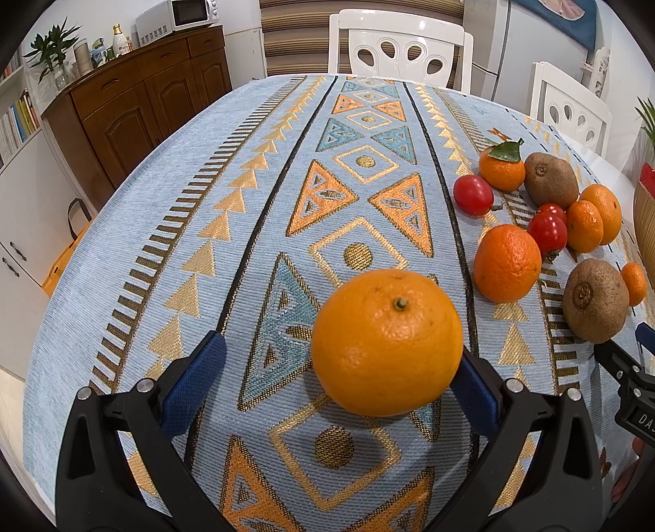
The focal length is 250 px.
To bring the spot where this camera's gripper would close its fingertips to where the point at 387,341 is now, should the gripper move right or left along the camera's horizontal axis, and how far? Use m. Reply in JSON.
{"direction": "right", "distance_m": 0.018}

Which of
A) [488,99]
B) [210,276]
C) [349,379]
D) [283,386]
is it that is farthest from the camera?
[488,99]

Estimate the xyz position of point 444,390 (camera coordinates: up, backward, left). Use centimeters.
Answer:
(-4.5, -7.4, -4.1)

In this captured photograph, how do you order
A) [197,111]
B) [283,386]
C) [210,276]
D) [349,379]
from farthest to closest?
[197,111]
[210,276]
[283,386]
[349,379]

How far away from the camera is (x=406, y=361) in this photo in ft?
0.219

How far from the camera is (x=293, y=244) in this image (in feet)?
0.491

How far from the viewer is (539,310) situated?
0.116m

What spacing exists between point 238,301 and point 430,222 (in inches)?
5.12

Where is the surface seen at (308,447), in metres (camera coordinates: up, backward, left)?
(-0.078, -0.086, 0.008)

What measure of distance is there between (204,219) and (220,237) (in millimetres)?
27

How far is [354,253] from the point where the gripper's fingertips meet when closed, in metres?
0.046

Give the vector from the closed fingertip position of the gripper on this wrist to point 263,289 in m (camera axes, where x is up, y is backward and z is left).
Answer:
(0.021, -0.002, 0.034)

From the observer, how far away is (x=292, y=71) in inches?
54.85

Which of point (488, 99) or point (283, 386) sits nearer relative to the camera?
point (283, 386)

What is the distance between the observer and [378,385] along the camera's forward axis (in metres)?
0.068

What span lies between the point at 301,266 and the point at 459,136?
253mm

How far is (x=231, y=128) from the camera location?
26.1 centimetres

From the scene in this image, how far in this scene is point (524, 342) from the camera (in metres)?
0.106

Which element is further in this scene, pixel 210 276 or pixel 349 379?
pixel 210 276

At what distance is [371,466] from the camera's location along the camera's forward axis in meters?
0.080

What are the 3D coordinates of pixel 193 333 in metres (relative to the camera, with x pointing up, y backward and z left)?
(-0.037, -0.116, 0.071)

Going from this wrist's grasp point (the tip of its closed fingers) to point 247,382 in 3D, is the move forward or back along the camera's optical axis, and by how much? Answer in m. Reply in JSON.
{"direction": "back", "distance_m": 0.028}

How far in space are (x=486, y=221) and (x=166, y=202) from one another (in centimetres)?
25.9

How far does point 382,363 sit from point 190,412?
7.2cm

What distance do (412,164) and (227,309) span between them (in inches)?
7.28

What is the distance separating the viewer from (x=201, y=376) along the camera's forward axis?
0.277 ft

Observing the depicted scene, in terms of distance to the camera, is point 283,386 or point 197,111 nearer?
point 283,386
